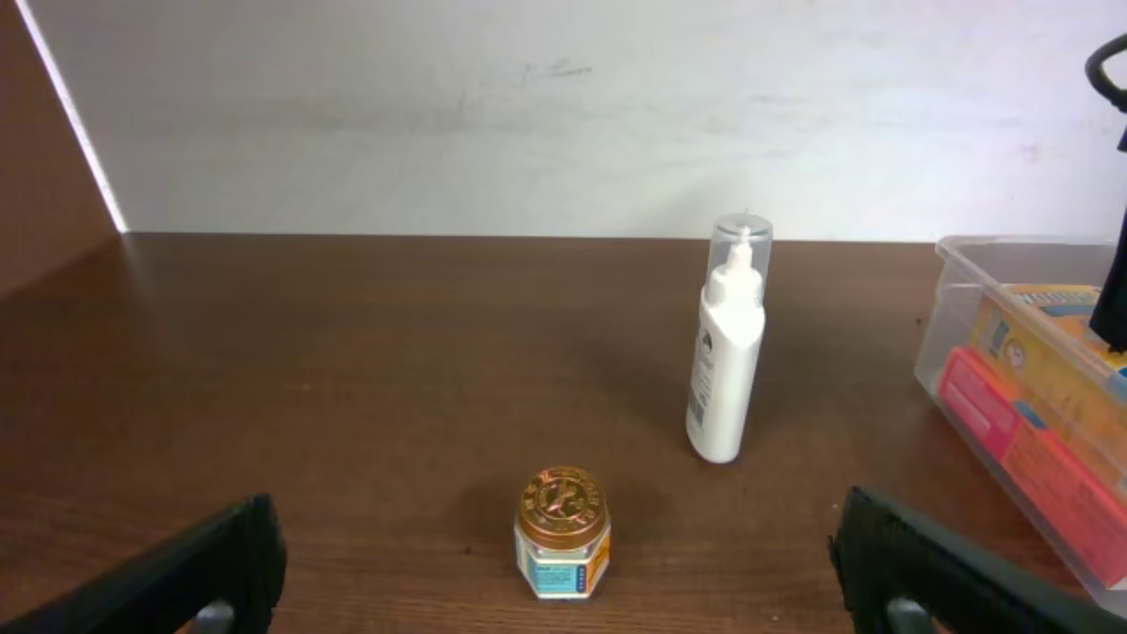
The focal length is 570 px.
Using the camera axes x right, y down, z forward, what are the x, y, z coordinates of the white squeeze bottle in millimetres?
[85, 0, 296]
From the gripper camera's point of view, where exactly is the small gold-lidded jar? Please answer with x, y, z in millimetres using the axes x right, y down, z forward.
[-3, 91, 247]
